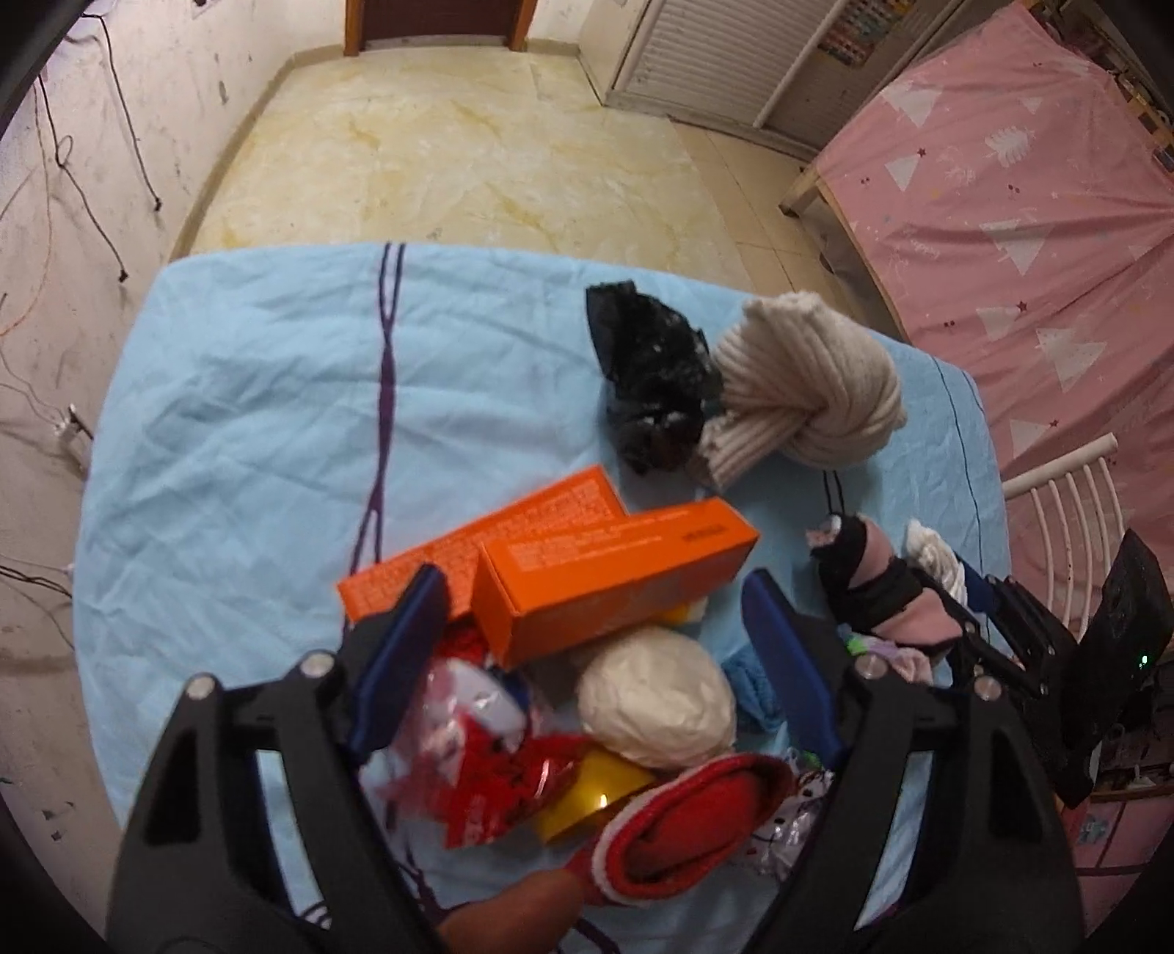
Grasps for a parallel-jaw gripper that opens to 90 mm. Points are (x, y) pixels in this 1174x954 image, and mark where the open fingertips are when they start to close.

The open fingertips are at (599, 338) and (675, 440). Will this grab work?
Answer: No

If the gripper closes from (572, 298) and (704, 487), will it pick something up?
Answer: Yes

